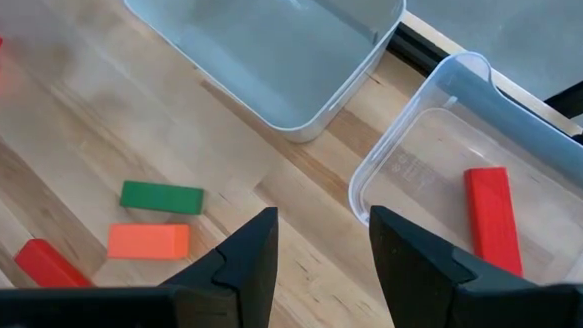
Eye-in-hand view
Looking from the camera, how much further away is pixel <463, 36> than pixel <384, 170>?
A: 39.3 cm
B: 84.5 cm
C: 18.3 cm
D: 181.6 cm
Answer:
B: 84.5 cm
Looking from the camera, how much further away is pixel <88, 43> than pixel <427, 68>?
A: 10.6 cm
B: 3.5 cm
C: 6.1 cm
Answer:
C: 6.1 cm
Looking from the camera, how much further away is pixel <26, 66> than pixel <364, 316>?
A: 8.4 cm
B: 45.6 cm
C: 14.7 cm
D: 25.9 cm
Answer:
A: 8.4 cm
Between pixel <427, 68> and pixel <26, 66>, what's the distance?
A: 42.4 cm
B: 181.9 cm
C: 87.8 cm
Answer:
A: 42.4 cm
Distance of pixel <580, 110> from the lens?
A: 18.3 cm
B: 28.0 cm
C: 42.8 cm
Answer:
B: 28.0 cm
